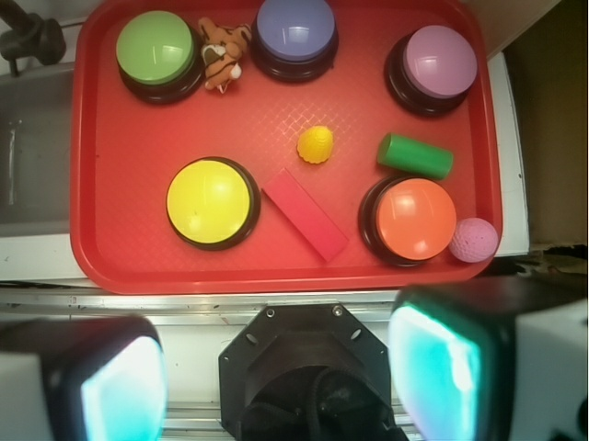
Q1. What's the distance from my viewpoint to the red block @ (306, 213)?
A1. 27.7 cm.

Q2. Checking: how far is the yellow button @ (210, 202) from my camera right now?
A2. 25.6 cm.

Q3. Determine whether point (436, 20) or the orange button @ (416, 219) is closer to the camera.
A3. The orange button @ (416, 219).

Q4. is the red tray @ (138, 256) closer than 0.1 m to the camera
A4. No.

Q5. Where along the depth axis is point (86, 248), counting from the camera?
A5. 28.1 cm.

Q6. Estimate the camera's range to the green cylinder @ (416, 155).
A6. 26.9 cm.

